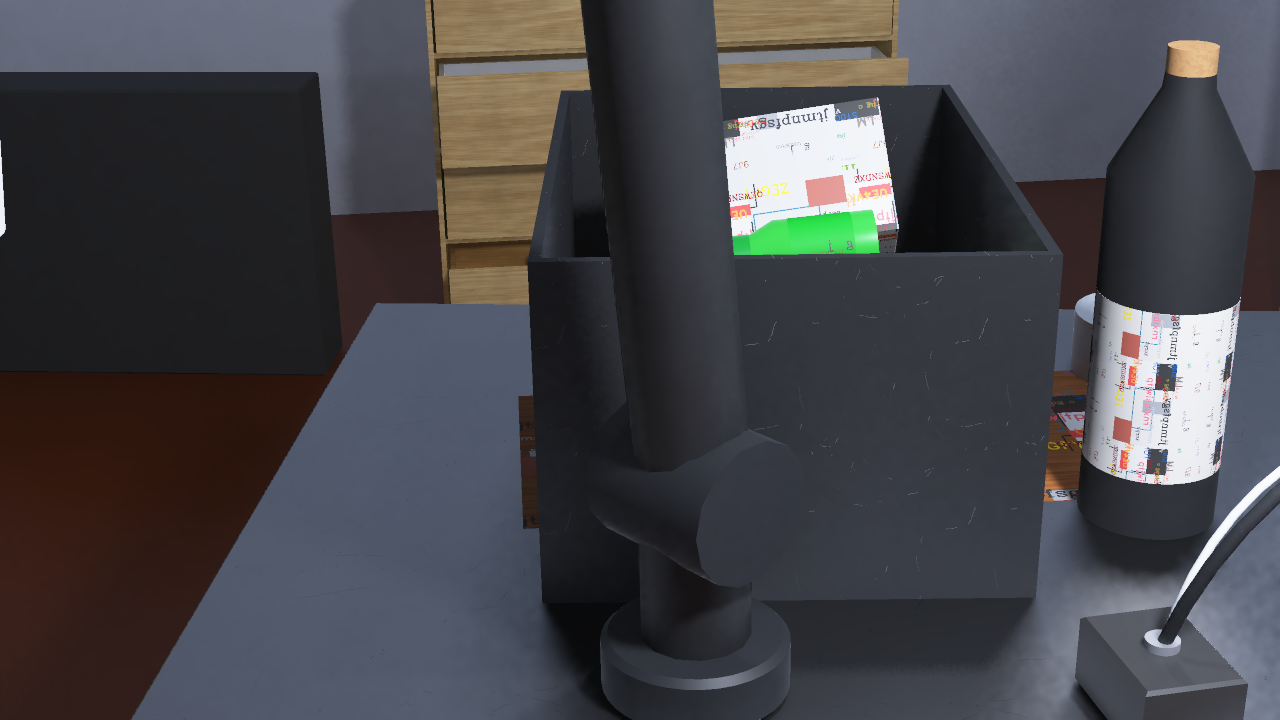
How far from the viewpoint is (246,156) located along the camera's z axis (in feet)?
10.48

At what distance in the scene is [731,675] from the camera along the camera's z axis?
0.92 metres

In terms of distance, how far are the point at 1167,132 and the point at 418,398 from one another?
601mm

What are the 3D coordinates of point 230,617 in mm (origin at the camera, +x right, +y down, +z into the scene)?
(-247, 156, 1054)

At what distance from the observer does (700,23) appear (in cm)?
79.8

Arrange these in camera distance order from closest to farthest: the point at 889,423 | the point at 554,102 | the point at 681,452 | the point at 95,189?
the point at 681,452, the point at 889,423, the point at 554,102, the point at 95,189

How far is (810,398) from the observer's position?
1010 mm

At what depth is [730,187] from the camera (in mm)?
1198

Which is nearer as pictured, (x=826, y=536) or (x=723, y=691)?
(x=723, y=691)

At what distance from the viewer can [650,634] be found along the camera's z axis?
945 mm

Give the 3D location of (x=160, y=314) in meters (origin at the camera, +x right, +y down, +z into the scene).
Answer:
(-0.915, -0.087, 3.329)

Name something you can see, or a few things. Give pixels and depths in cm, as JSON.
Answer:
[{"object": "bottle", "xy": [1166, 309], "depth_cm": 106.4}]

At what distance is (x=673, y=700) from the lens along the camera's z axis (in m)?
0.92

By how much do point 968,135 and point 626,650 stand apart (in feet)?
1.59

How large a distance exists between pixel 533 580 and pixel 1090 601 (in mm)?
341

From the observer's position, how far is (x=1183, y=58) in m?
1.03

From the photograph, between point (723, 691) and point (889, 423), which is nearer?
point (723, 691)

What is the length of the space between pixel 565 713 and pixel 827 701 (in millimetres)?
144
